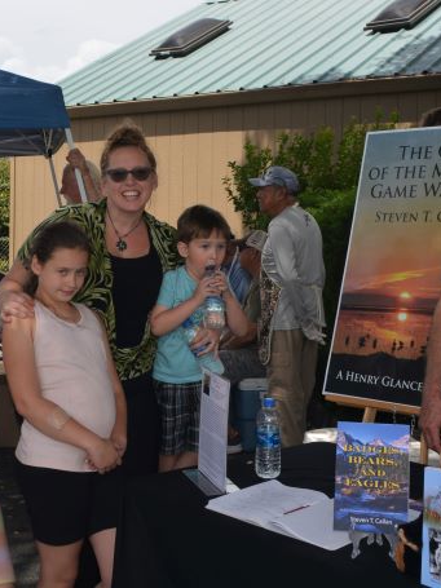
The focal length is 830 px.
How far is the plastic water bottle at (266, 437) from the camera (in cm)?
246.9
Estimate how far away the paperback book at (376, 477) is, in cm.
192.5
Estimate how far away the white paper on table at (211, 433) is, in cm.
233.2
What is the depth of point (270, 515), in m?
2.131
